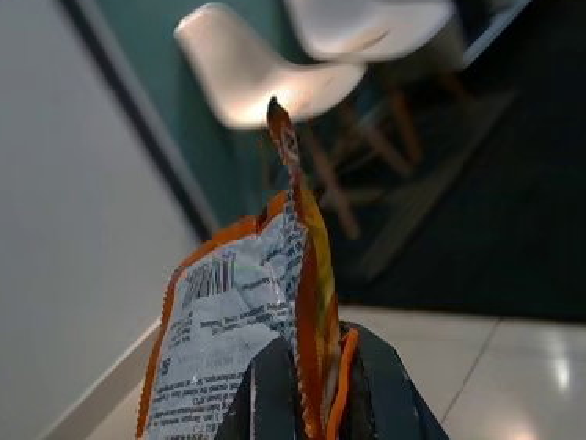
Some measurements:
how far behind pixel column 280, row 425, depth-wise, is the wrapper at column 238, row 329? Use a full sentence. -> Measured from the camera, the wrapper at column 238, row 329 sits behind pixel column 280, row 425 by 5.1 cm.
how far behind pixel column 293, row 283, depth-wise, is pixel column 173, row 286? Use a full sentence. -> Measured from the camera, pixel column 173, row 286 sits behind pixel column 293, row 283 by 4.5 cm.
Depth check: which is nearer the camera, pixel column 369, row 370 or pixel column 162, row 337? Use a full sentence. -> Pixel column 369, row 370 and pixel column 162, row 337 differ in depth, and the closer of them is pixel column 369, row 370.
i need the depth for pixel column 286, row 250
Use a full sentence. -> Relative to the camera, pixel column 286, row 250 sits at a depth of 12.8 cm.
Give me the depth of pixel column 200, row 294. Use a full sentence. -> Pixel column 200, row 294 sits 14.9 cm from the camera.
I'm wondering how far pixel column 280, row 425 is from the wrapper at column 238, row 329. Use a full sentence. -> The 3D distance between the wrapper at column 238, row 329 and pixel column 280, row 425 comes to 5.2 cm.
